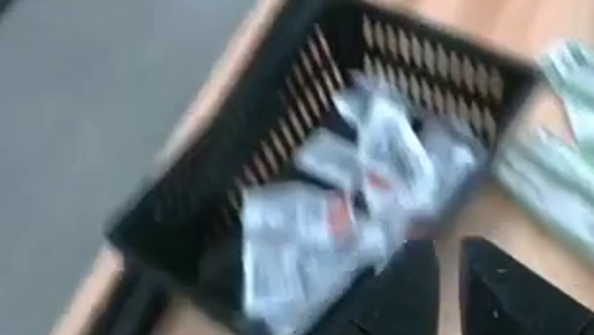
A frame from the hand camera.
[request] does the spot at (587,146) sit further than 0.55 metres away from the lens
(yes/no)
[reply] No
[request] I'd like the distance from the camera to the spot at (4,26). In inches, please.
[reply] 69.3 inches
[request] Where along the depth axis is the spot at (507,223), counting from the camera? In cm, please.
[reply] 27.0 centimetres
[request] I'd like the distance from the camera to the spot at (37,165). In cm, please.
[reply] 147.5 centimetres
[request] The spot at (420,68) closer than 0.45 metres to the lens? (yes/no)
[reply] Yes
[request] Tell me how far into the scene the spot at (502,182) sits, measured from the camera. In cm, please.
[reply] 27.8 centimetres
